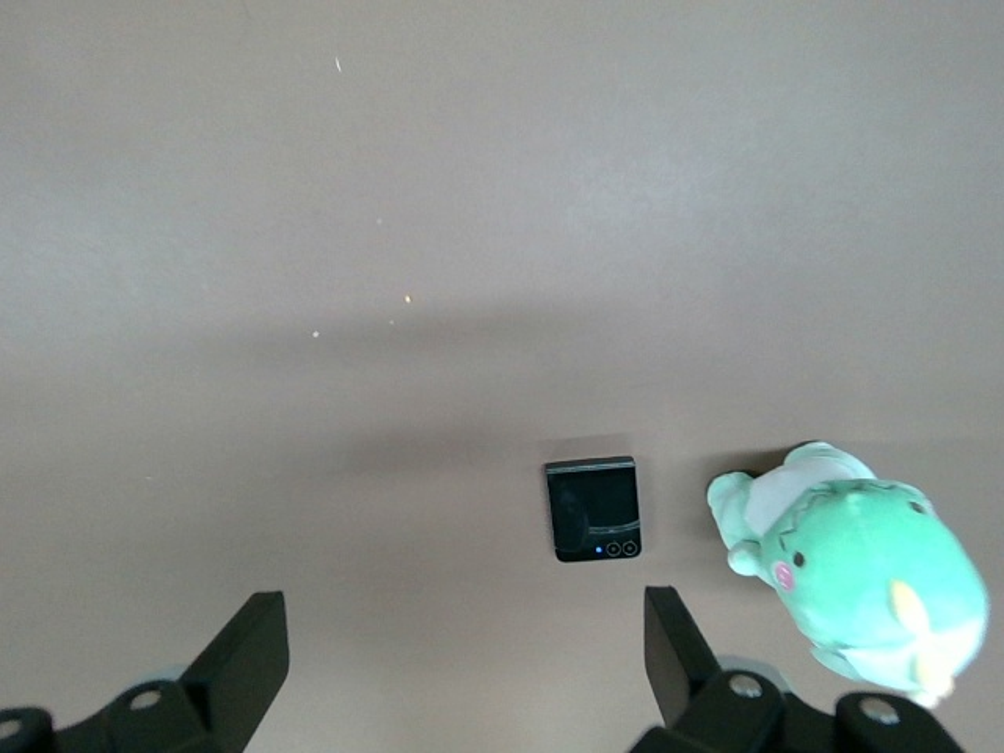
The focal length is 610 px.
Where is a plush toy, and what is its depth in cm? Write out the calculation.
Position in the image: (876, 581)
Edges: (796, 620), (927, 498)
Apparent size = √((927 - 796)² + (620 - 498)²) = 179 px
Real size ≈ 9.8 cm
Depth = focal length · real size / apparent size = 610 · 9.8 / 179 = 33.4 cm
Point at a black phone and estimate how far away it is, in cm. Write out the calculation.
Position in the image: (590, 493)
Edges: (551, 513), (637, 506)
Apparent size = √((637 - 551)² + (513 - 506)²) = 86 px
Real size ≈ 6.9 cm
Depth = focal length · real size / apparent size = 610 · 6.9 / 86 = 48.9 cm
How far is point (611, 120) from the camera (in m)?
0.437
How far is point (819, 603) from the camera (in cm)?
32.3
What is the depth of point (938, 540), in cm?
31.2
